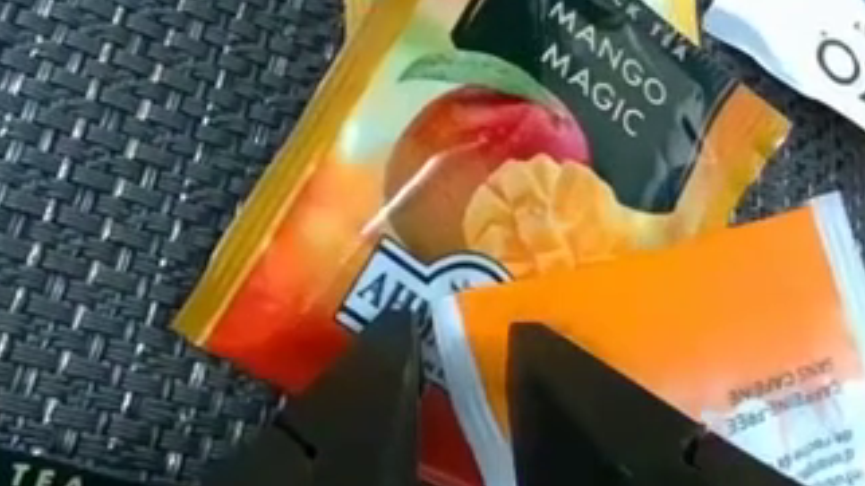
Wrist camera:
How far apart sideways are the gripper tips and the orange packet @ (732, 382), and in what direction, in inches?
1.4 to the right
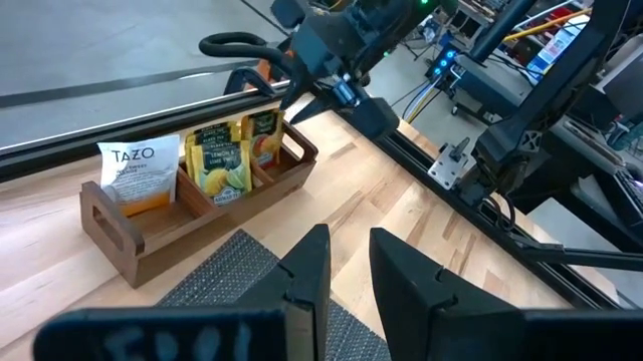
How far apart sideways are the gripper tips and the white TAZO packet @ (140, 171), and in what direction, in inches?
6.7 to the left
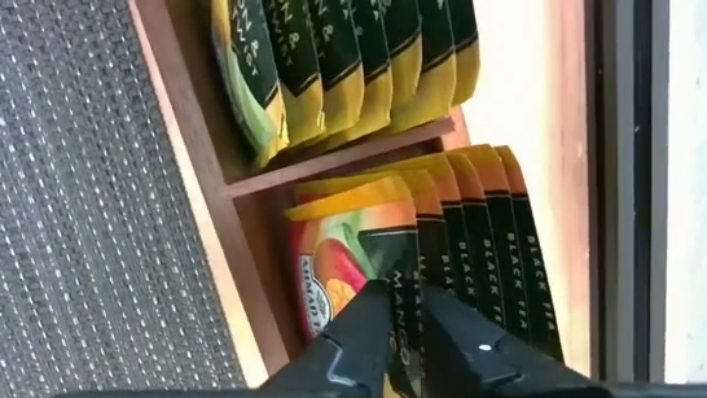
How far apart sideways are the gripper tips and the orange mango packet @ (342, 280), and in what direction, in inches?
0.7 to the left
